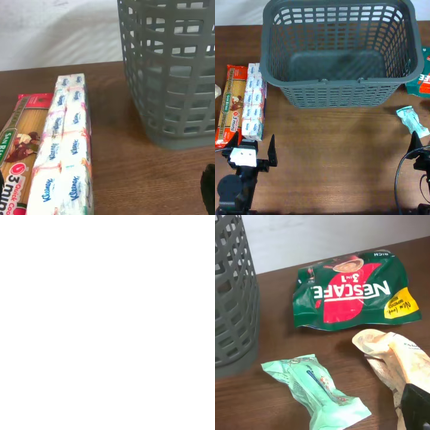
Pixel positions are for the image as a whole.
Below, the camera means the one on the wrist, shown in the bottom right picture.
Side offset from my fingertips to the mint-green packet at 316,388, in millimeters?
12 millimeters to the right
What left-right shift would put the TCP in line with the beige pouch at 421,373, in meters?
0.130 meters to the right
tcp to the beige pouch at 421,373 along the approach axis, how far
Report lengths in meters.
0.103 meters
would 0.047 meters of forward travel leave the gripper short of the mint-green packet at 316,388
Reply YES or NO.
YES
